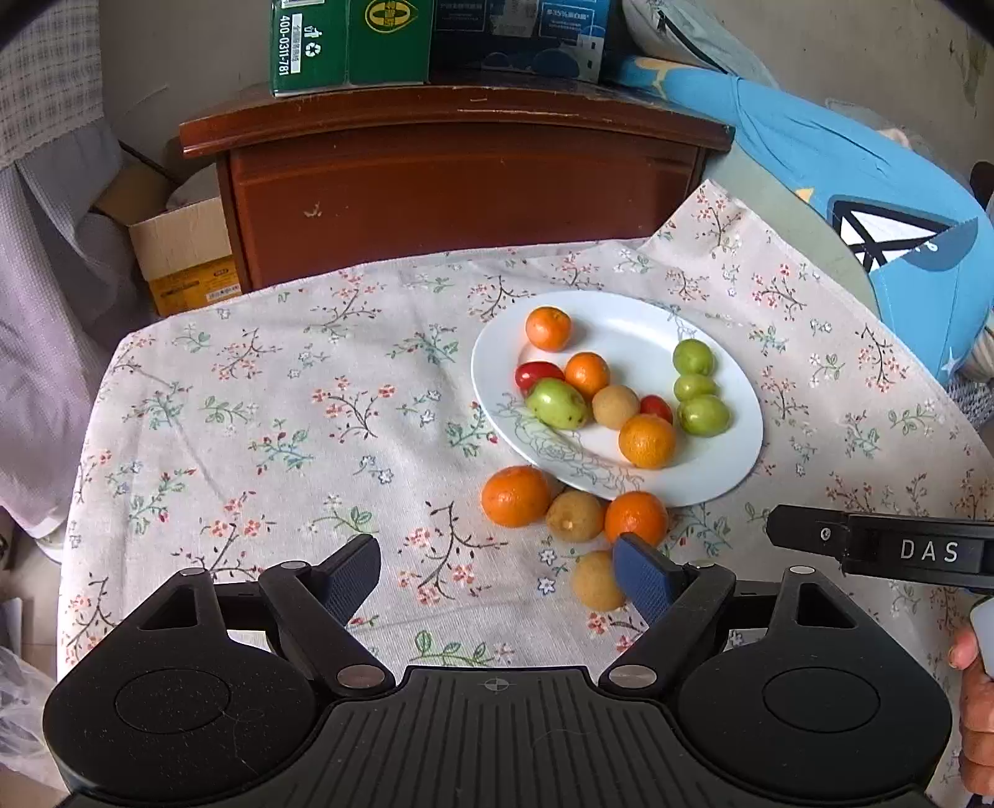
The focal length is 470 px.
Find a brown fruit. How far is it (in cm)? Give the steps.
Location: (575, 514)
Endpoints: (547, 512), (603, 521)
Apparent size = √((603 − 547)² + (521 − 512)²) = 57 px
True size ≈ 2.8 cm
Depth = focal length × true size / apparent size = 470 × 2.8 / 57 = 23.1 cm
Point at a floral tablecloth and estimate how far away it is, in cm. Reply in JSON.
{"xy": [261, 436], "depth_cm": 26.1}
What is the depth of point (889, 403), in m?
0.273
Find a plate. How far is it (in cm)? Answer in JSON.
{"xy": [732, 460], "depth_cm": 26.5}
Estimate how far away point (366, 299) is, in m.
0.353
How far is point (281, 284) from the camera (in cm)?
35.5
